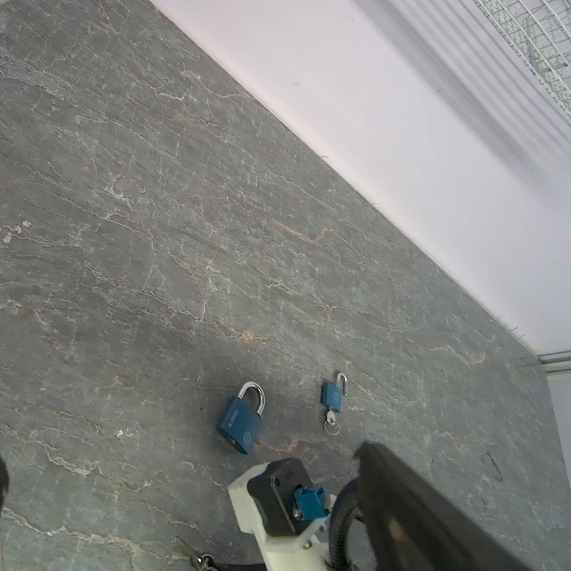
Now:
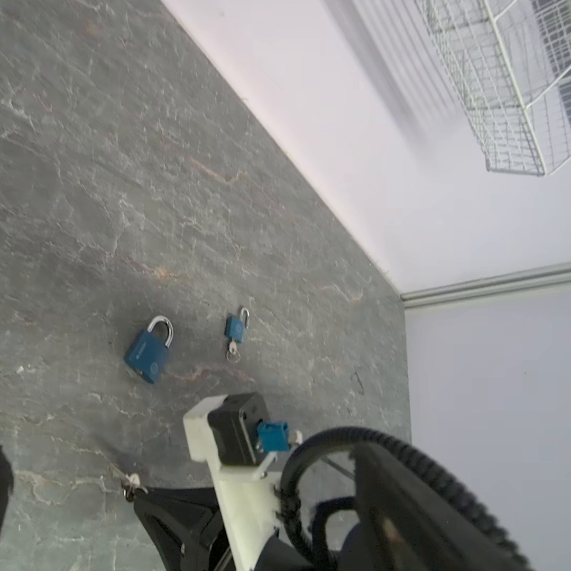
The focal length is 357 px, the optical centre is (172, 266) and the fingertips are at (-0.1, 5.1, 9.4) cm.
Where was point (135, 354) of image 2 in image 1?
[227, 421]
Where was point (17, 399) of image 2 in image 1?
[117, 463]
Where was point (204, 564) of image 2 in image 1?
out of view
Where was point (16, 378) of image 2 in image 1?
[116, 442]
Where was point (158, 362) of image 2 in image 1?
[251, 431]
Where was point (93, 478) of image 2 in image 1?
[189, 554]
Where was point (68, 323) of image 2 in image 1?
[162, 388]
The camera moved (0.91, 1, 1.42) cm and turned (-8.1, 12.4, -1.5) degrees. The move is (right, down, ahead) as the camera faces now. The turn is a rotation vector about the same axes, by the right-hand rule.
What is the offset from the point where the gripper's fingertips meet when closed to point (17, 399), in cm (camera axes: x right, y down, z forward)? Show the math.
In image 1: (117, 463)
Lens distortion: small
With the camera's turn undone = (117, 463) rotated by (8.1, -12.4, 1.5) degrees = (36, 408)
Parallax in x = 36 - 17 = 19 px
Pixels from centre = 36 - 172 = -136 px
Depth = (focal length * move right - pixels from centre * move ahead) / parallax = (357 * 0.91 - (-136) * 1.42) / 19 = (324.87 - (-193.12)) / 19 = 517.99 / 19 = 27.3 cm
Right of the camera ~ -11.9 cm
Down from the camera ~ 9.6 cm
From the fingertips = (right, down, depth) - fingertips = (-11.9, 9.6, 27.3) - (-0.1, 5.1, 9.4) = (-11.8, 4.5, 17.9) cm
Between the fingers? no
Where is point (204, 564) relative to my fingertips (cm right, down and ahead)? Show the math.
In image 1: out of view, so can't triangulate
Depth by eye ~ 22.2 cm
Right of the camera ~ 2.0 cm
Down from the camera ~ 17.4 cm
From the fingertips = (right, down, depth) - fingertips = (2.0, 17.4, 22.2) - (-0.1, 5.1, 9.4) = (2.1, 12.3, 12.8) cm
Between the fingers? no
